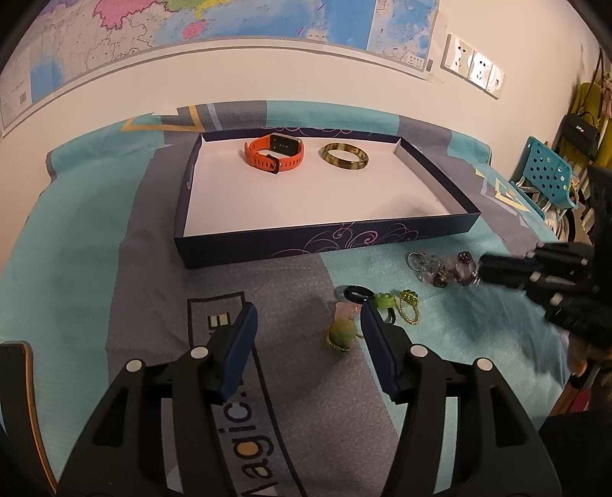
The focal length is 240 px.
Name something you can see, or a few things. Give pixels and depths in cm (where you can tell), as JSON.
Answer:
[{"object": "map", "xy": [229, 19]}, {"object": "black ring", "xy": [358, 294]}, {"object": "yellowish bangle", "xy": [344, 154]}, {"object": "small green ring", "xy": [384, 300]}, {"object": "dark box tray", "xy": [325, 240], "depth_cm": 17.4}, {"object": "round green ring", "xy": [340, 332]}]

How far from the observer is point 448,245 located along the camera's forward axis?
21.5 cm

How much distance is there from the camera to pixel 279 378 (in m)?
0.118

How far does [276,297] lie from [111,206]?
21.1cm

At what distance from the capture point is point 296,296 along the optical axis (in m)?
0.157

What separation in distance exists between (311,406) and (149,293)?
130mm

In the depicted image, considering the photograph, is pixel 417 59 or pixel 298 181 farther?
pixel 417 59

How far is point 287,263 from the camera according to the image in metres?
0.174

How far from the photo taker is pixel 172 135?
0.299 meters

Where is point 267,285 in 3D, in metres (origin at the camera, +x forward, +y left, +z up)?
(0.159, 0.028, -0.027)

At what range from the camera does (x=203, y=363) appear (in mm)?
69

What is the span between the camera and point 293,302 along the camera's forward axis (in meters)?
0.153

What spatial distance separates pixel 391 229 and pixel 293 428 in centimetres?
16.1

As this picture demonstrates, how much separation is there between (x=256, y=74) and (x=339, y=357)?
1.255 ft

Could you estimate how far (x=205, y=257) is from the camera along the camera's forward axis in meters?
0.152

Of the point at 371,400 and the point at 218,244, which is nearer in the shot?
the point at 371,400

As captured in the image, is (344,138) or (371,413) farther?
(344,138)

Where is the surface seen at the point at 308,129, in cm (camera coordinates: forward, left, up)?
(28.7, -0.1, 15.7)
